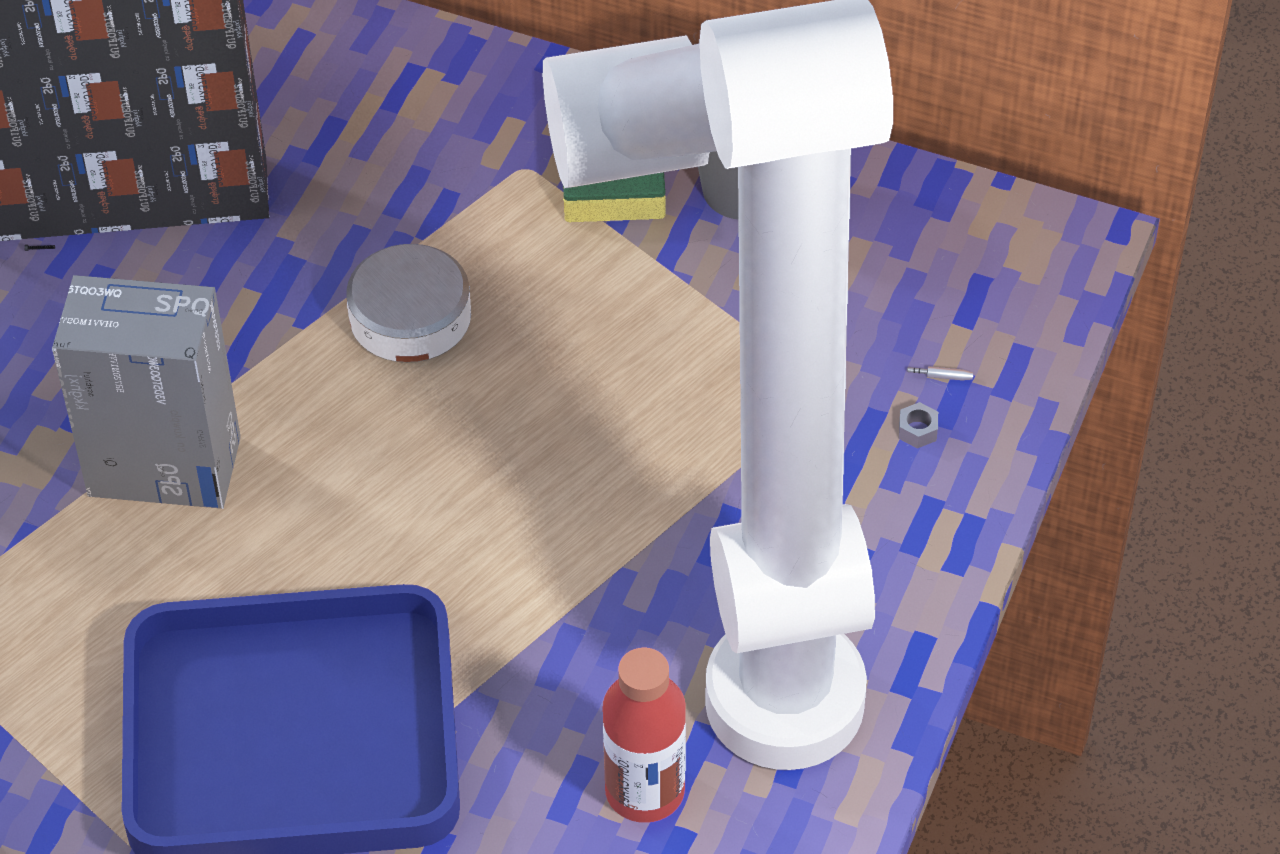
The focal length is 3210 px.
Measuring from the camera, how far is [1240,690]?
3011mm

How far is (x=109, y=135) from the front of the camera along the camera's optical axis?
2.213m

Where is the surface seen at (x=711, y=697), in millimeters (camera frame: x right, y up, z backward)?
(45, -170, -2011)

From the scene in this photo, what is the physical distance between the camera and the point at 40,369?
2.216 meters

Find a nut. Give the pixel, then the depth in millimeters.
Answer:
(922,416), 2177 millimeters

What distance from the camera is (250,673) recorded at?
2.058 meters

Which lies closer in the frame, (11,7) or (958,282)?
(11,7)

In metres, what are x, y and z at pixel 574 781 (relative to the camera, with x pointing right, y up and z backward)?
(-0.041, -0.222, -2.012)

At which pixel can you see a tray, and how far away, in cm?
[290, 724], 203.5 cm

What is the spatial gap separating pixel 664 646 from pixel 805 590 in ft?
0.657

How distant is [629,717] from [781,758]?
0.134 m

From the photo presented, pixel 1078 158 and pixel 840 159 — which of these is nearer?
pixel 840 159

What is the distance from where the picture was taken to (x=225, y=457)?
6.997 feet

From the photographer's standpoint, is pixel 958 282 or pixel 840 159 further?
pixel 958 282

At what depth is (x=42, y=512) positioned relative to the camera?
214.1 centimetres

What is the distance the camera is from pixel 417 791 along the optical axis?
2.004 metres

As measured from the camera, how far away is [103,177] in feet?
7.369

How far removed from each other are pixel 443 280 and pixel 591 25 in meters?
0.337

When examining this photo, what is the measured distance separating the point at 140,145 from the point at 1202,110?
0.749 m
